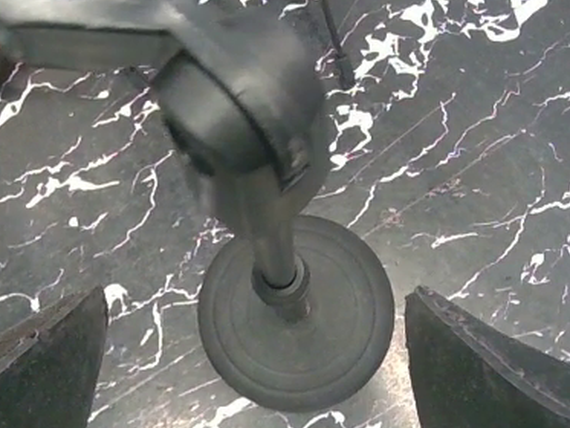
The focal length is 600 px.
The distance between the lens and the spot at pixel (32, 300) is 378mm.
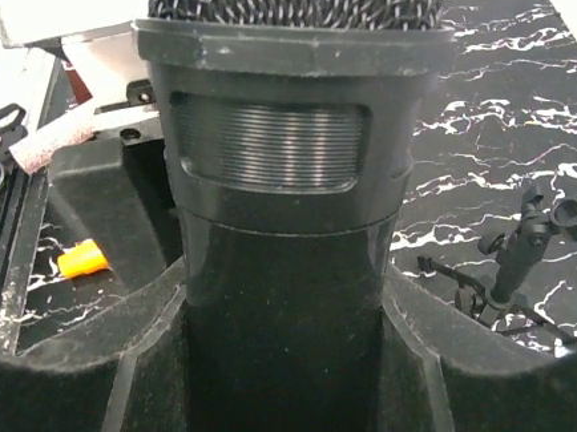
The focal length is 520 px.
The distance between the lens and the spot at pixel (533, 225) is 317mm.
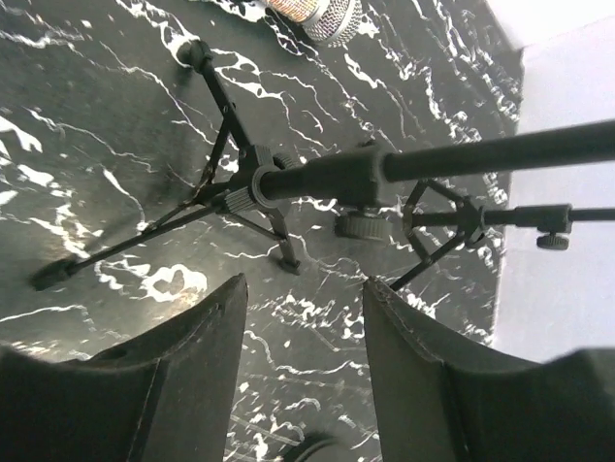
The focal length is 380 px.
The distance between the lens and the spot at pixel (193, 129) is 262mm.
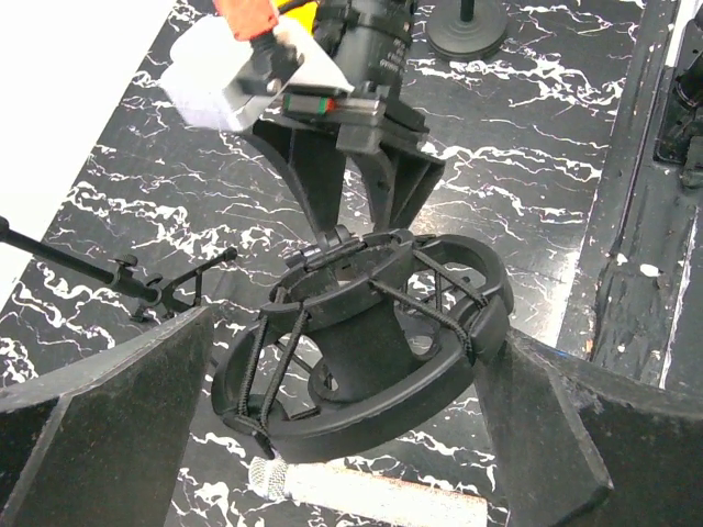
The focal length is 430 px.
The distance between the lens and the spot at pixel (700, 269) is 441mm.
